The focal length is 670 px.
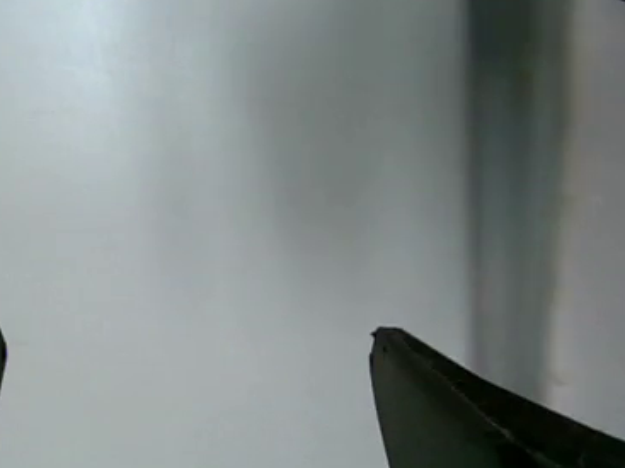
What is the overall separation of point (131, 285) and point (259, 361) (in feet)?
0.218

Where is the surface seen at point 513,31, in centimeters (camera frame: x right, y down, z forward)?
(6.5, -6.6, 23.4)

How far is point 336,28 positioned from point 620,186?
0.115 meters

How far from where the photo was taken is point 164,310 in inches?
11.29

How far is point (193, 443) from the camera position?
32.0 centimetres

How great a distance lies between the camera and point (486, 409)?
0.098 m

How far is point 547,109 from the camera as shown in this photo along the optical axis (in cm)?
24.4

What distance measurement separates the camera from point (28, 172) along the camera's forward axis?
0.856 feet

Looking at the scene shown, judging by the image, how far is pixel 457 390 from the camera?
0.106 metres

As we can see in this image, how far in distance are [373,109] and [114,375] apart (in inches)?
6.66

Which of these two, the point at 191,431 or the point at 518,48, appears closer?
the point at 518,48

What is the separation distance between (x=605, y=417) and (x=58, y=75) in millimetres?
264

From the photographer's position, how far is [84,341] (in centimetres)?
29.6

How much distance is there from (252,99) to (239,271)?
0.072 metres

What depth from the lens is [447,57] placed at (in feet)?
0.781

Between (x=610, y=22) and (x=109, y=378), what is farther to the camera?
(x=109, y=378)

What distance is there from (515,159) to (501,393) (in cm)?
16.1

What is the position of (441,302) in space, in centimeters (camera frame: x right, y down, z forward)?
(5.2, 2.8, 28.0)

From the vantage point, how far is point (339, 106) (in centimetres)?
24.6

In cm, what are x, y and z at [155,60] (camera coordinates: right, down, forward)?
(-5.7, -6.4, 24.1)
